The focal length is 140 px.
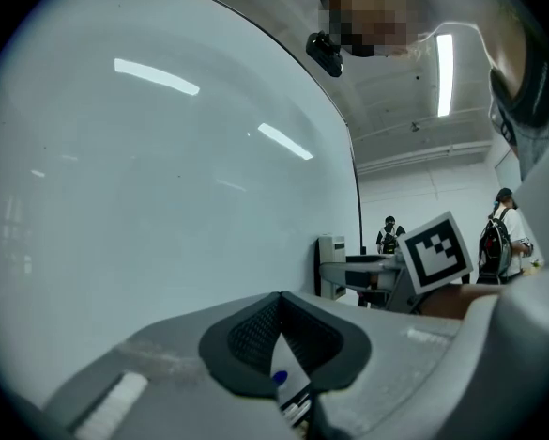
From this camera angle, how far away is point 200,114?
12.8 centimetres

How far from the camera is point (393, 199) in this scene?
259.6cm

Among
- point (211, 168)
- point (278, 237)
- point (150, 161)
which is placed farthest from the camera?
point (278, 237)

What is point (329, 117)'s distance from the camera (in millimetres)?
402

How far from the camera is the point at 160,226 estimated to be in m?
0.102

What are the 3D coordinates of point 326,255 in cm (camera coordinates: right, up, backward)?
(8.8, -6.0, -23.0)

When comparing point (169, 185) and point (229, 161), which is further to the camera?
point (229, 161)

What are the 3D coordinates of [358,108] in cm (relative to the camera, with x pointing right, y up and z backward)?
(152.0, 199.2, -192.0)

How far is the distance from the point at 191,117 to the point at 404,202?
148.09 inches

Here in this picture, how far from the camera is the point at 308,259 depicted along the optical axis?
0.776ft

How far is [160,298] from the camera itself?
0.300 feet

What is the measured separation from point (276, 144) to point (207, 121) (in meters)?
0.109

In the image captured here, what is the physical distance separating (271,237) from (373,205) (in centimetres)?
352.9

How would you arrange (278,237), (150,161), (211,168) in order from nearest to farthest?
(150,161) < (211,168) < (278,237)

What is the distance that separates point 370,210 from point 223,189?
3.565 meters

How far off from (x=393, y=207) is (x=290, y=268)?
139.91 inches

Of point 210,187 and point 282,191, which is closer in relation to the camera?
point 210,187

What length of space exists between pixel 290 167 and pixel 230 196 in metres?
0.124

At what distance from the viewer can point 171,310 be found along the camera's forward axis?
0.095 metres

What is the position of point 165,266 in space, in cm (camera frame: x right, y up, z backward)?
(-9.2, -4.0, -9.9)

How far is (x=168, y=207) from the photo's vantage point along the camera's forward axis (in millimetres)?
108

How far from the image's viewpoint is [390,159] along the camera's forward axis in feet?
8.303
